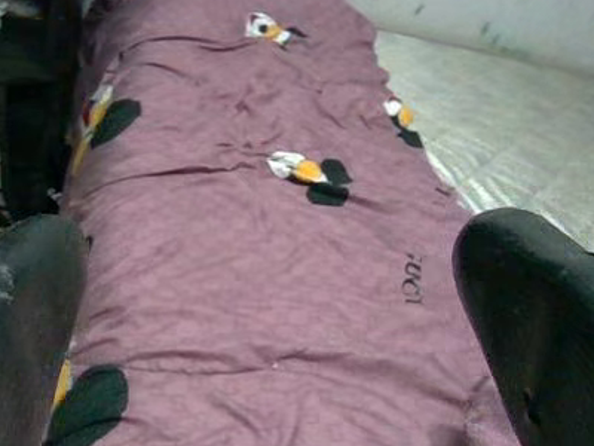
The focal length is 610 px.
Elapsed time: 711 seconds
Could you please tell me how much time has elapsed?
711 seconds
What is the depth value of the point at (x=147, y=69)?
The point at (x=147, y=69) lies at roughly 93.0 cm from the camera.
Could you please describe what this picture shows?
A wrinkled purple cloth with a printed cartoon-like pattern is spread over a surface beside a pale wall, with two dark gripper fingers at the left and right edges.
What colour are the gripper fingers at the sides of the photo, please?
Black or very dark grey
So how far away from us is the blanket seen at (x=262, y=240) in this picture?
The distance between the lens and the blanket seen at (x=262, y=240) is 69.8 cm.
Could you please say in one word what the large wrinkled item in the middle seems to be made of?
Fabric
